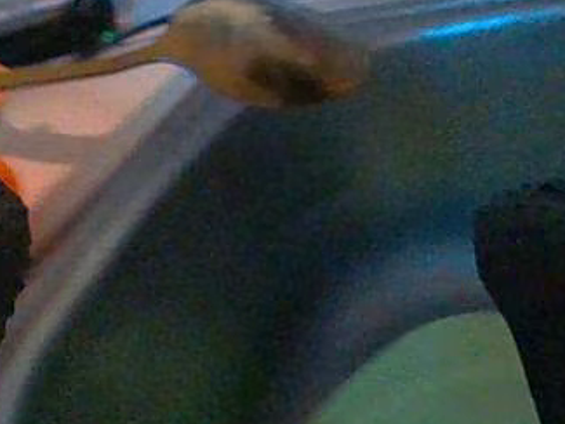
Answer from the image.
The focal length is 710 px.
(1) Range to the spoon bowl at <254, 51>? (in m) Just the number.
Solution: 0.188
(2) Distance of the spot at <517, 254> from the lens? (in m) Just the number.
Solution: 0.097
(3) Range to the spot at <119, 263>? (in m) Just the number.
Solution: 0.281
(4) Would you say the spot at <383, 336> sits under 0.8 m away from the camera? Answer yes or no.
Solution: Yes
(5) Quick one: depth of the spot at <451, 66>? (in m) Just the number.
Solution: 0.397
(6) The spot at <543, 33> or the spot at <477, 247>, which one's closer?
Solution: spot at <477, 247>
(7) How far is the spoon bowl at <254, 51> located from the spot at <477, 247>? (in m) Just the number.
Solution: 0.101
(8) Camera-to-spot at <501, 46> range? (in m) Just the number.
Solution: 0.385
